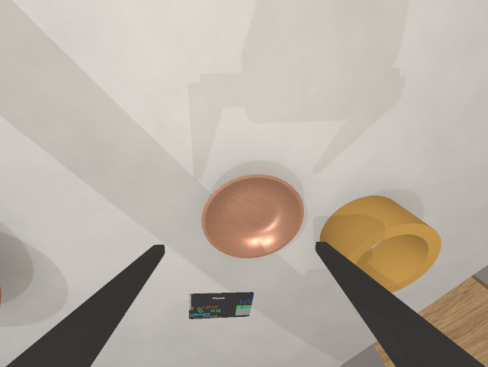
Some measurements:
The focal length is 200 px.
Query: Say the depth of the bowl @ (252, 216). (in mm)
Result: 210
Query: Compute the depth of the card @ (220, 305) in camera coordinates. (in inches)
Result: 10.9
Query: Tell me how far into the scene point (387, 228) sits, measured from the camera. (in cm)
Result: 17.8
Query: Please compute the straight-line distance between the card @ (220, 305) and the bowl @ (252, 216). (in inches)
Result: 6.1
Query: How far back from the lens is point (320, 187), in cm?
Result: 20.8
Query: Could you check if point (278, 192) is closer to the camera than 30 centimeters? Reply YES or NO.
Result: YES
